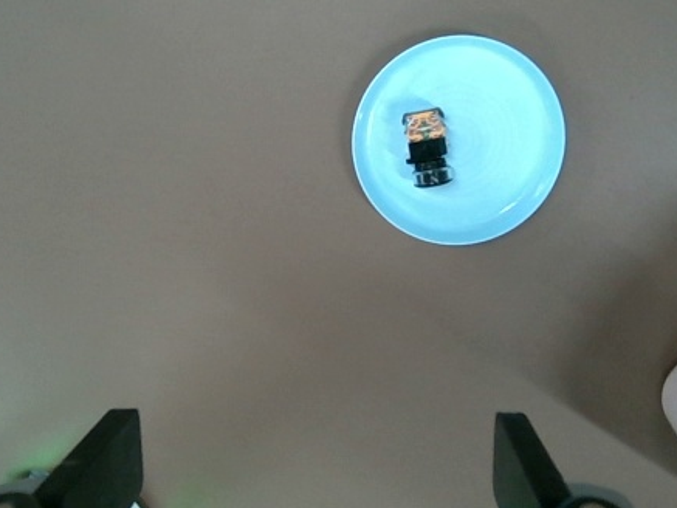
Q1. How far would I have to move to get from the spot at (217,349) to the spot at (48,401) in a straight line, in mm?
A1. Going straight from the spot at (217,349) to the spot at (48,401) covers 206 millimetres.

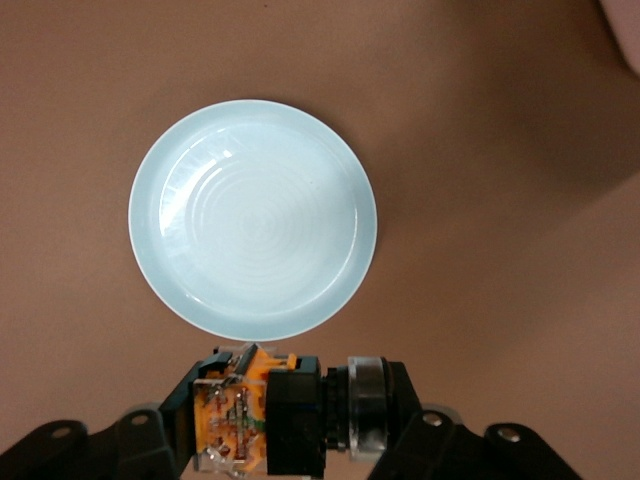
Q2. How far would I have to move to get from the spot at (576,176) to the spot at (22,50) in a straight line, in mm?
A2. Going straight from the spot at (576,176) to the spot at (22,50) covers 431 millimetres.

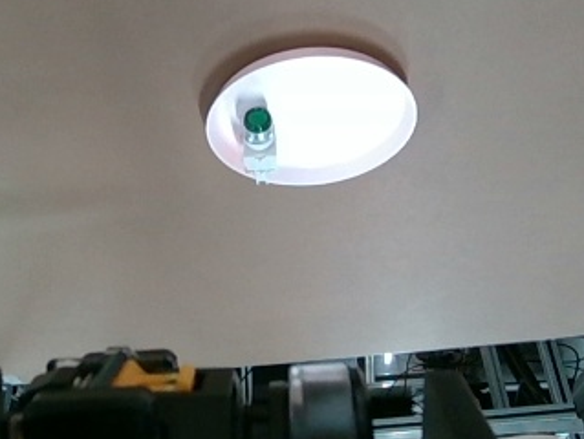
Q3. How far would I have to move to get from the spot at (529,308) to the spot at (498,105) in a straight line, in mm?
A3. Going straight from the spot at (529,308) to the spot at (498,105) covers 500 millimetres.

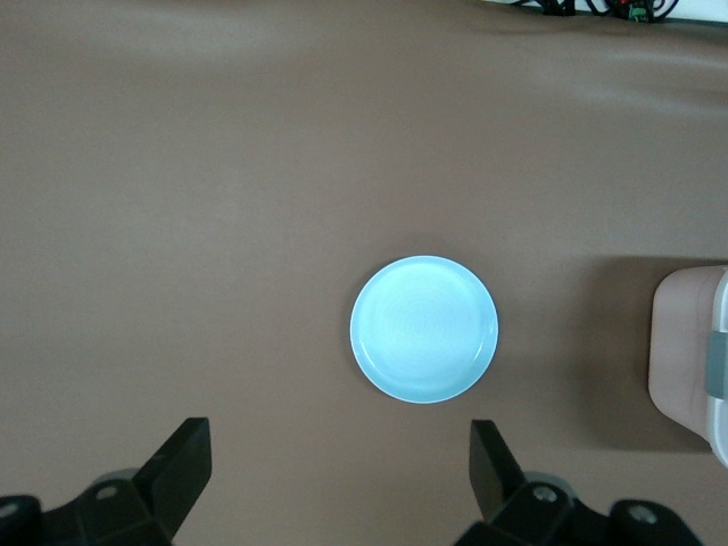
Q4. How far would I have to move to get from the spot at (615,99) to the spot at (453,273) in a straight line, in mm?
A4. Going straight from the spot at (615,99) to the spot at (453,273) covers 316 millimetres.

